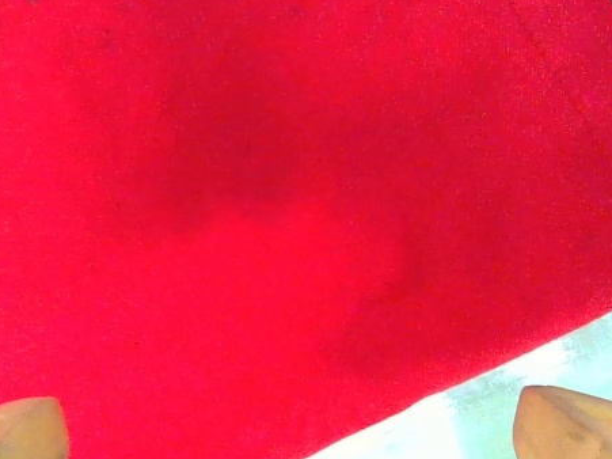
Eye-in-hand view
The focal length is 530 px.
Going 5 centimeters along the direction the fingers point: short of the red t-shirt at pixel (x=249, y=156) still? Reply YES or NO.
YES.
I'm the arm. In my wrist camera, how far is the red t-shirt at pixel (x=249, y=156) above or below where I'm pointing?
2.7 centimeters up in the wrist view.
